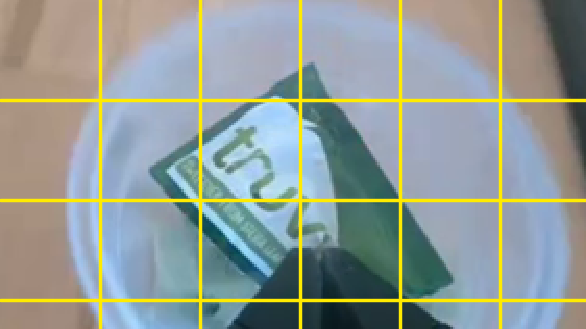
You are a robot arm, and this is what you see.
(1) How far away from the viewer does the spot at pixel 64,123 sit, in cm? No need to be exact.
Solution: 22 centimeters.
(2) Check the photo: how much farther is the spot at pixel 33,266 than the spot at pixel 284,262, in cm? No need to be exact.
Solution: 9 centimeters.
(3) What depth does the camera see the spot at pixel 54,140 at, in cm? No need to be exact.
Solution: 21 centimeters.
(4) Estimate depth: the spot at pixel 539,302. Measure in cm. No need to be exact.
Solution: 12 centimeters.
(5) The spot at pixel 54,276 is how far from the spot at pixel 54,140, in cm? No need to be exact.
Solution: 5 centimeters.
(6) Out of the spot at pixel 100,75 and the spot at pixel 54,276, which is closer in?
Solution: The spot at pixel 54,276.
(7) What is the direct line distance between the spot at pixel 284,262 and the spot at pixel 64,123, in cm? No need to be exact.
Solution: 15 centimeters.
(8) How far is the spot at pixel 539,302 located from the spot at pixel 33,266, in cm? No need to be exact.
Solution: 15 centimeters.
